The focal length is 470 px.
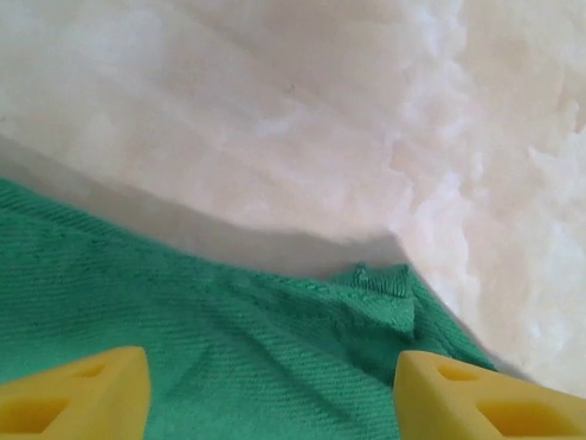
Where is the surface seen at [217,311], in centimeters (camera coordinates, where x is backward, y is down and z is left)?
(-13.2, 2.6, 2.2)

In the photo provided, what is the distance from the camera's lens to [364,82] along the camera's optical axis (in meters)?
0.150

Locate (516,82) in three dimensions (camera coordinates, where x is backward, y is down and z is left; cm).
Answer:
(-16.8, -4.9, -8.0)

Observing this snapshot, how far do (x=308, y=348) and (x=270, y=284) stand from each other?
2.1 cm

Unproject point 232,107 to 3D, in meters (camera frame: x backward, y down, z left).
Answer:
(-0.137, -0.034, 0.018)

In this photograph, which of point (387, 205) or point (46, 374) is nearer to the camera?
point (46, 374)

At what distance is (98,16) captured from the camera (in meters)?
0.123

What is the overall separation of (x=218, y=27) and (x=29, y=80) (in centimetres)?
5.4

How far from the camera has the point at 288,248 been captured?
14.8 centimetres

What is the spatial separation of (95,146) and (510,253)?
0.147 metres

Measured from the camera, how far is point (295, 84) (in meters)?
0.143

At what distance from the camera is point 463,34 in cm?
16.0

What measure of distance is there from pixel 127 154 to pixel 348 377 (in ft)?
0.296

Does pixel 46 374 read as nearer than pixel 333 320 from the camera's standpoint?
Yes

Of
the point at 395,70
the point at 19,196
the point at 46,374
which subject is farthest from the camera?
the point at 395,70

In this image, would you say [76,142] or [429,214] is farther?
[429,214]

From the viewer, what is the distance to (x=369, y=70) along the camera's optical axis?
15.0 centimetres

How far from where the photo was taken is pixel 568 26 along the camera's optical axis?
0.173 meters

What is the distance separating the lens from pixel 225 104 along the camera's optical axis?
5.38 inches

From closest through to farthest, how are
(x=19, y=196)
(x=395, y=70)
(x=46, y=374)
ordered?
(x=46, y=374) < (x=19, y=196) < (x=395, y=70)

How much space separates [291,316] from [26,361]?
7.4 cm

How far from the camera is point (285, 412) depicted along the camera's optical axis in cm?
13.6

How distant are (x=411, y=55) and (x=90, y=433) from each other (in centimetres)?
14.0
